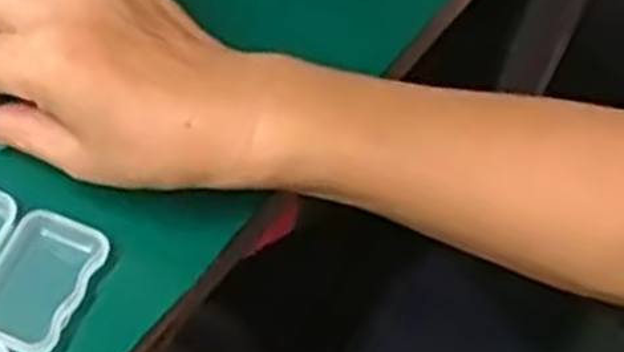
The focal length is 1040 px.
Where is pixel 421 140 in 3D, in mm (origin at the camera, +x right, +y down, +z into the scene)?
(39, -13, 380)

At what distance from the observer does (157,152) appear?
0.370 m

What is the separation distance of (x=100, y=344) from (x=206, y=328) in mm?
283

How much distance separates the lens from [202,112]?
369 millimetres

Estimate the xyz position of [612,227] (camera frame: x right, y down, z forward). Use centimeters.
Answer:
(10.6, 1.9, 38.2)

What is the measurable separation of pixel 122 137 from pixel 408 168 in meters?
0.103

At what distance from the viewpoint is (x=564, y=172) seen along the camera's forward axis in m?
0.381

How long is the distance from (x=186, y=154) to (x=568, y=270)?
147 mm

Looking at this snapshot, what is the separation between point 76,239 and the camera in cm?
39.4

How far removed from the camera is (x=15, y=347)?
36.5cm

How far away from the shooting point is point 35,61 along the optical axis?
1.182 ft

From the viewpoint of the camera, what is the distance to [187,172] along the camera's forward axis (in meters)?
0.374

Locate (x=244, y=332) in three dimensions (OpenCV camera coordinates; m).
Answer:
(-0.043, 0.102, 0.673)

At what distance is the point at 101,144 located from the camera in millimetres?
371

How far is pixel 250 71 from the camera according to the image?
14.96 inches

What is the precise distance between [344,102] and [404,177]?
1.35 inches

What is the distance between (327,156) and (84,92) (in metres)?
0.089

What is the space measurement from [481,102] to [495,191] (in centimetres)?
3.3
